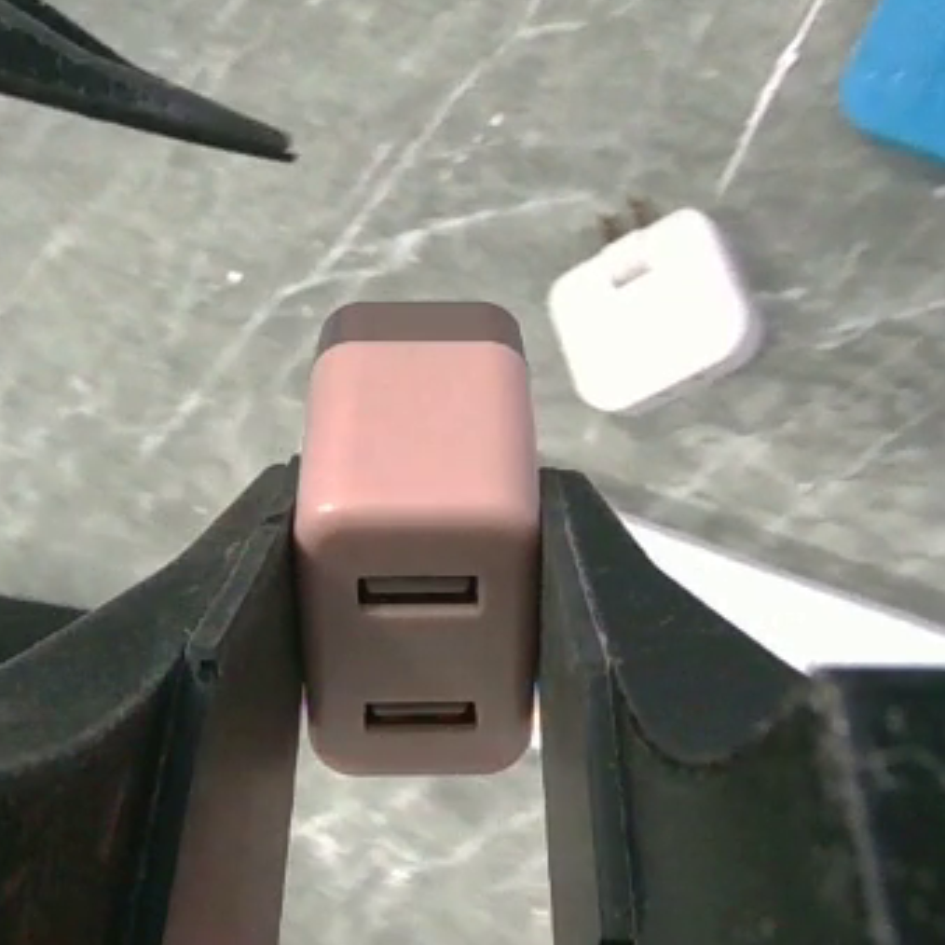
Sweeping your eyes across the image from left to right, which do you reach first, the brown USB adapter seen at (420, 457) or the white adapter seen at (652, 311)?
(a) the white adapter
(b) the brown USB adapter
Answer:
b
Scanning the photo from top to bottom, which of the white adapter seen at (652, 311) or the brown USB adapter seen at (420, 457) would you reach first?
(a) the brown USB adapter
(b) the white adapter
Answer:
b
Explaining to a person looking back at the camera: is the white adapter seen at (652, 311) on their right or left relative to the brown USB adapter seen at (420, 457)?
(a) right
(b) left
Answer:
b
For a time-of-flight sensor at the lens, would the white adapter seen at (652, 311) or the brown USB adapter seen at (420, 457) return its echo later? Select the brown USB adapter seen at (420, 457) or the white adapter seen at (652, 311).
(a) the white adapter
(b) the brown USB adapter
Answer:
a
